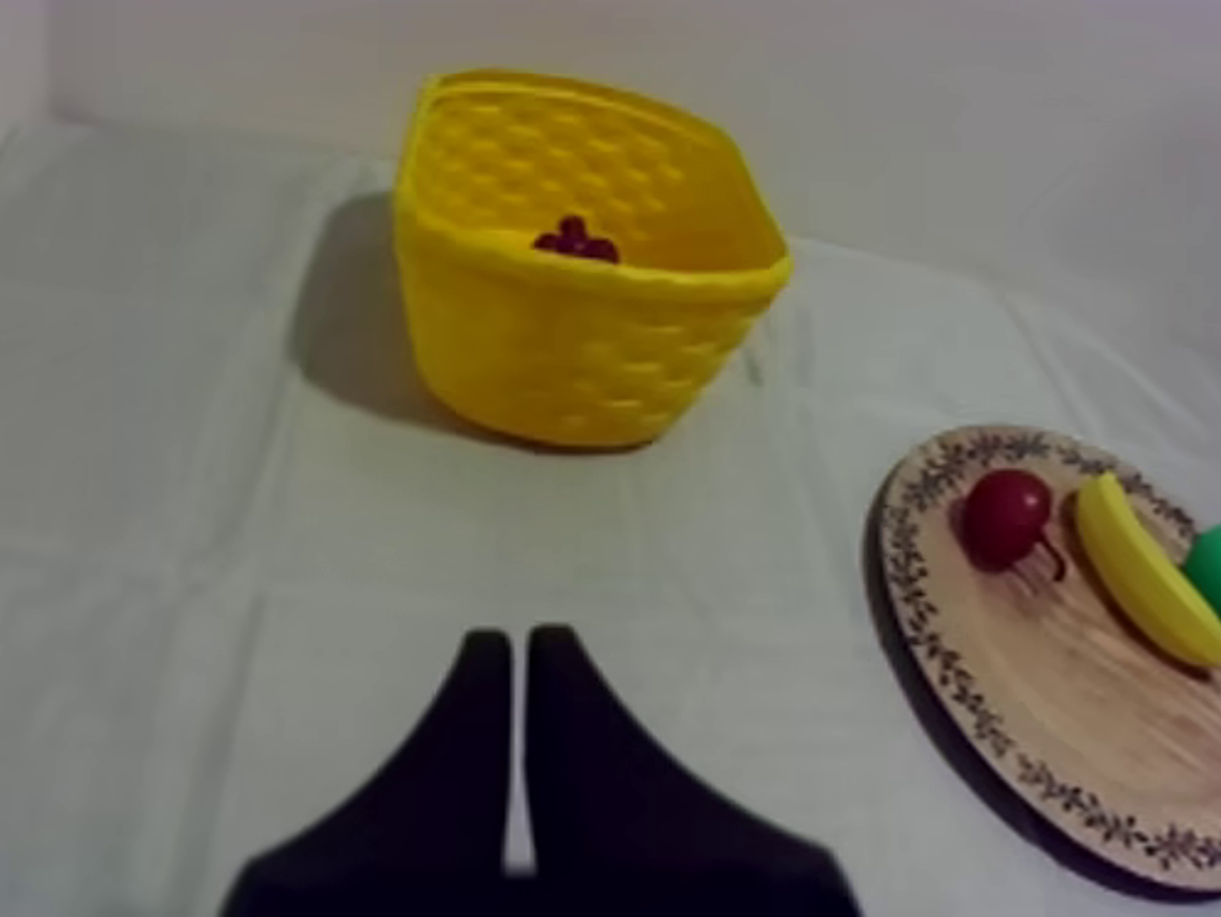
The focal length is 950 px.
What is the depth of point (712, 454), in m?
0.497
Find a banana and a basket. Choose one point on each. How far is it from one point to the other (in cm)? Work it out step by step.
Banana: pixel (1156, 594), depth ≈ 42.8 cm
Basket: pixel (572, 349), depth ≈ 41.9 cm
Gap across the image ≈ 35.3 cm
Depth gap = 42.8 - 41.9 = 0.9 cm
Straight-line distance = √(gap across the image² + depth gap²) = √(35.3² + 0.9²) = 35.3 cm
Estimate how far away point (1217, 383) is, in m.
0.715
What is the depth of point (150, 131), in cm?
67.2
